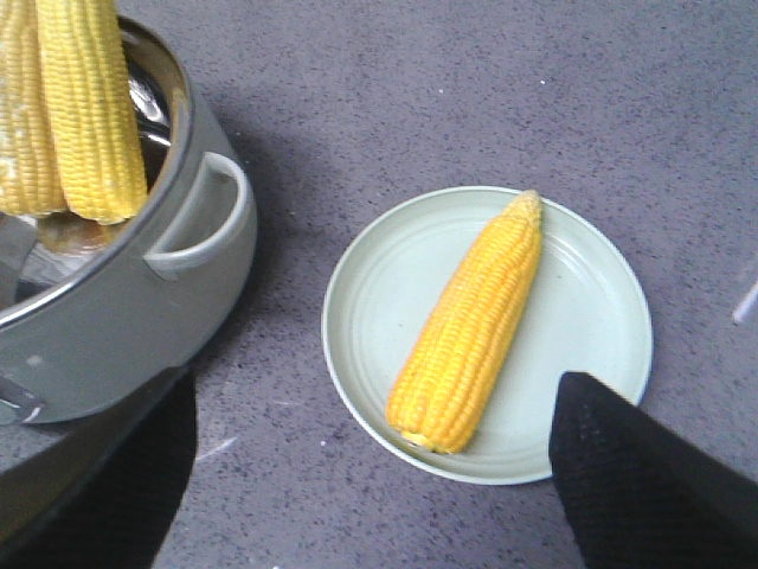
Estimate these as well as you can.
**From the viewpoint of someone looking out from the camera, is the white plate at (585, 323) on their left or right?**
right

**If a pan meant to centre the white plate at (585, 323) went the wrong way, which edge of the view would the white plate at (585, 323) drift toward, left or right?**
right

